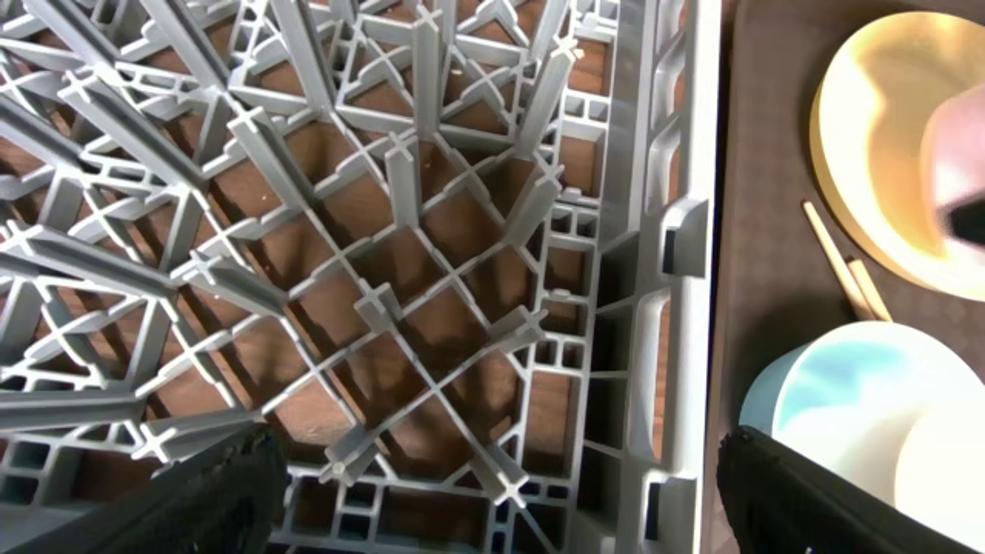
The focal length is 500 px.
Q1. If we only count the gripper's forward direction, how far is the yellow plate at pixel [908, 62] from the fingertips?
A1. 27.3 centimetres

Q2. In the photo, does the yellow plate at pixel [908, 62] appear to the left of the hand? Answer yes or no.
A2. no

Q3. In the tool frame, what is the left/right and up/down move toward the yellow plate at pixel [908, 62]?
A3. right by 26.2 centimetres / up by 5.7 centimetres

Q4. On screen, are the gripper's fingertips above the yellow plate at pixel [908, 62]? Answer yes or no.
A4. no

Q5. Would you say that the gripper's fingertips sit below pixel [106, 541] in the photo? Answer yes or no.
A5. no

